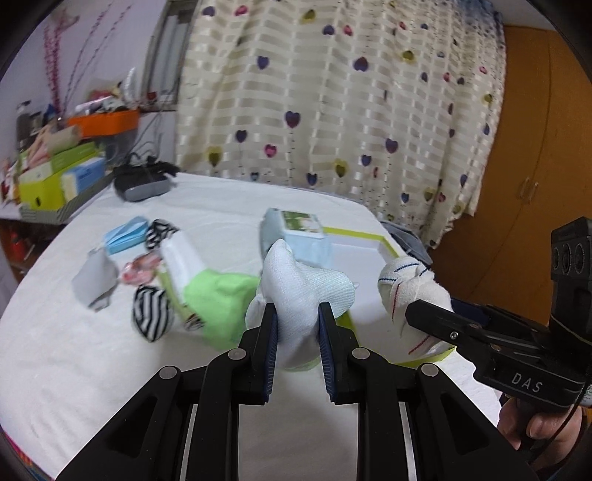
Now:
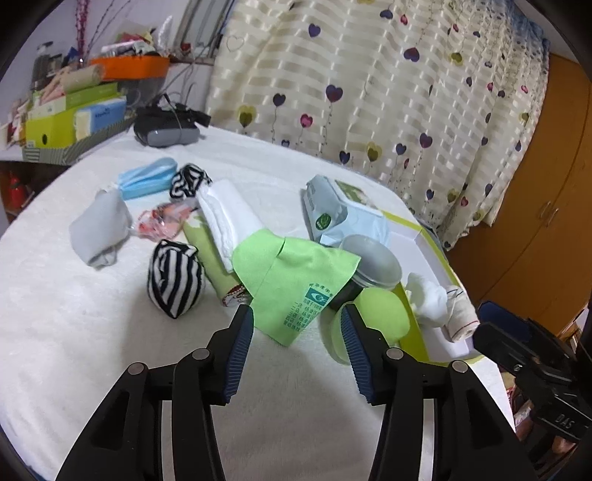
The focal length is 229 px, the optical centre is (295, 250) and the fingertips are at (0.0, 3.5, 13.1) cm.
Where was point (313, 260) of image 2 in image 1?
[245, 289]
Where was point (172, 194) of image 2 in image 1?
[147, 245]
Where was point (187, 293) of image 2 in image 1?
[159, 323]
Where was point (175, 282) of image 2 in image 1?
[150, 316]
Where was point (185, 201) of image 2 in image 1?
[156, 252]
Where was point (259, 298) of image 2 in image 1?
[209, 323]
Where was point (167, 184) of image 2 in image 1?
[142, 238]
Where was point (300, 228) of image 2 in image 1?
[256, 259]
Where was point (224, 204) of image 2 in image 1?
[179, 252]
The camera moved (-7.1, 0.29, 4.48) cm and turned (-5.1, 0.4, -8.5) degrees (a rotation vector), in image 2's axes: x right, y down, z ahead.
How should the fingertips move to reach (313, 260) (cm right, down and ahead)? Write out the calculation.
Match in image 1: (245, 289)
Lens distortion: small
Corrected for the turn = (245, 289) rotated by (5.1, -0.4, 8.5) degrees = (240, 261)
Shift in x = 240 - 313 = -73 px
Pixels from centre = 240 - 295 = -55 px
Depth = (focal length · move right - pixels from centre · move ahead) / shift = (229 · (-7.1) - (-55) · 4.48) / (-73) = (-1625.9 - (-246.4)) / (-73) = -1379.5 / (-73) = 18.9 cm
Right of the camera = (x - centre x) · depth / focal length = (313 - 295) · 18.9 / 229 = 1.5 cm
Down from the camera = (y - centre y) · depth / focal length = (260 - 250) · 18.9 / 229 = 0.8 cm
Offset = (right, down, depth) - fingertips = (1.5, 0.8, 18.9) - (0.0, 3.5, 13.1) = (1.5, -2.7, 5.8) cm
Between the fingers? no
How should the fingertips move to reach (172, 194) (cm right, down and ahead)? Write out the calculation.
Match in image 1: (147, 245)
Lens distortion: too large to triangulate
Estimated depth ≈ 24.8 cm
Right of the camera ≈ -15.3 cm
Down from the camera ≈ -7.1 cm
Offset = (right, down, depth) - fingertips = (-15.3, -7.1, 24.8) - (0.0, 3.5, 13.1) = (-15.3, -10.6, 11.7) cm
Between the fingers? no
